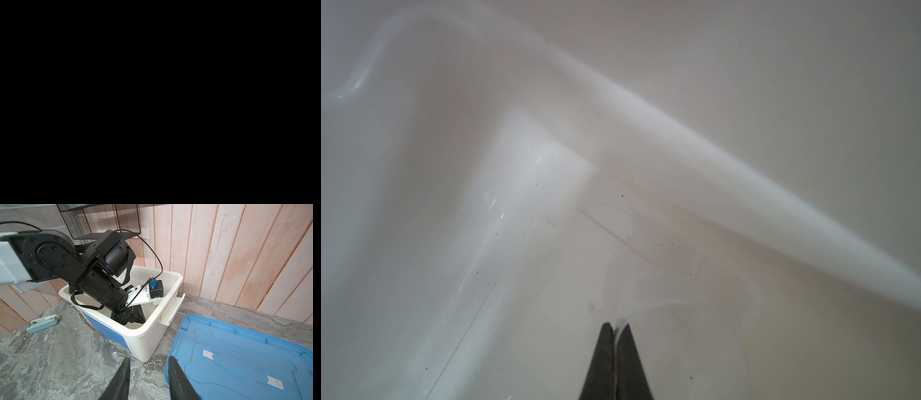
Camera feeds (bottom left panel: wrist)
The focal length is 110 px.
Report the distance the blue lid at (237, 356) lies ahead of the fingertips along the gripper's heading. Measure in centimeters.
The fingertips would draw level with the blue lid at (237, 356) after a forward move of 13.7 cm.
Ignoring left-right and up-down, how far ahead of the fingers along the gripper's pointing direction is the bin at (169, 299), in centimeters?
To be level with the bin at (169, 299), the gripper must still advance 16.3 cm.
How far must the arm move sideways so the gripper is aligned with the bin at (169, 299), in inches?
The side offset from the fingertips to the bin at (169, 299) works out to 1.9 in to the right.
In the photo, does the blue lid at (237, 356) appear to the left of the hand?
No.
